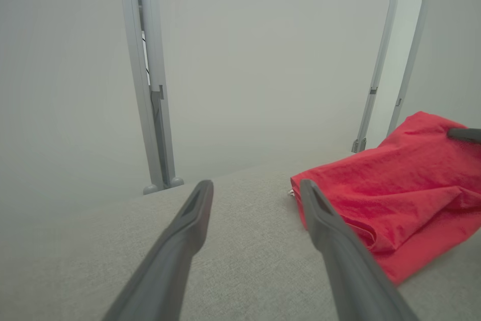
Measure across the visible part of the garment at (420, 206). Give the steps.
Real size ≈ 13.2 cm
Opposite edges: (379, 145), (448, 249)
Apparent size = √((448 − 379)² + (249 − 145)²) = 125 px
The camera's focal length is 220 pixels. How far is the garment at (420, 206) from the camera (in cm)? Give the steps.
Distance = focal length × real size / apparent size = 220 × 13.2 / 125 = 23.2 cm
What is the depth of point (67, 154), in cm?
46.0
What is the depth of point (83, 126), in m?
0.46
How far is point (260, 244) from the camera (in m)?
0.24
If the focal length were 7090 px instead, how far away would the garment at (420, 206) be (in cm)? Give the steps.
Distance = focal length × real size / apparent size = 7090 × 13.2 / 125 = 748.7 cm
